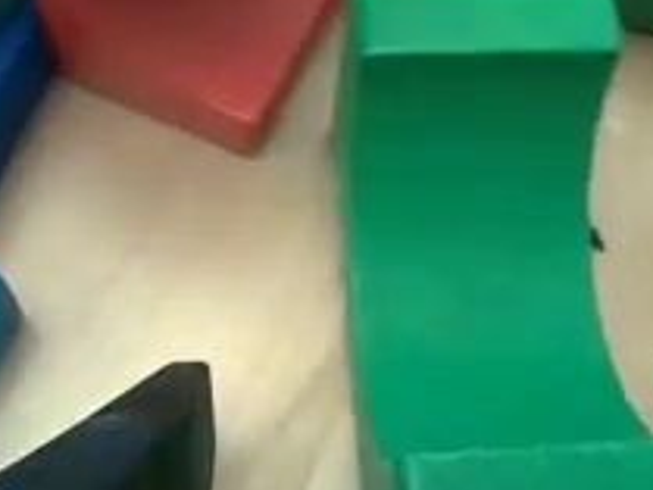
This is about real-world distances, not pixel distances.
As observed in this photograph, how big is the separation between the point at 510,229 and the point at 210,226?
37 millimetres

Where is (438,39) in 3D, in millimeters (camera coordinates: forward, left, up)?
(106, -12, 22)

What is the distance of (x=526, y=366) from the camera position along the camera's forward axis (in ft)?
0.37

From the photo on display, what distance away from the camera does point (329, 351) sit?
12.3 centimetres

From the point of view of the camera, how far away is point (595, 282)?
0.13m

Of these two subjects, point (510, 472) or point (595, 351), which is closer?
point (510, 472)

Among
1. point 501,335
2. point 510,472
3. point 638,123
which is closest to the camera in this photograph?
point 510,472

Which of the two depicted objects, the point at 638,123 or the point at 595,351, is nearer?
the point at 595,351

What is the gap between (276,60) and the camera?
12.8 cm

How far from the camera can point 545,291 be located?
0.381 feet

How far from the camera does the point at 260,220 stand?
129mm

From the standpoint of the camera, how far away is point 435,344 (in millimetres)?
112

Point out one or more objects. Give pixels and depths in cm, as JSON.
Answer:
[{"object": "green arch block", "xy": [498, 291], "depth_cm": 11.6}]

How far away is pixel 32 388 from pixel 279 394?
0.094 ft

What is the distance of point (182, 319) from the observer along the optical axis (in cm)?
12.3

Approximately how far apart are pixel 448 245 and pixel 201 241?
0.103 feet

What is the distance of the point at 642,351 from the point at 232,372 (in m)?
0.05

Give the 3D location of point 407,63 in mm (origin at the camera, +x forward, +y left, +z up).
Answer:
(106, -9, 19)
